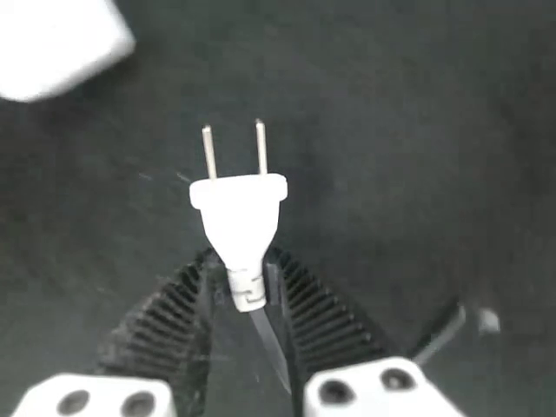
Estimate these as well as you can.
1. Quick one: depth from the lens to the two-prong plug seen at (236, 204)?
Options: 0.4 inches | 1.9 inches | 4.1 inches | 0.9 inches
4.1 inches
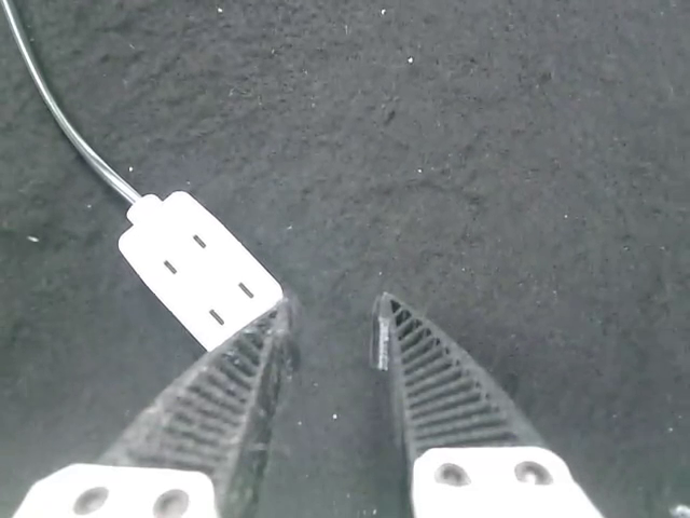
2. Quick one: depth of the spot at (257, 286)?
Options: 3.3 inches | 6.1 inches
6.1 inches
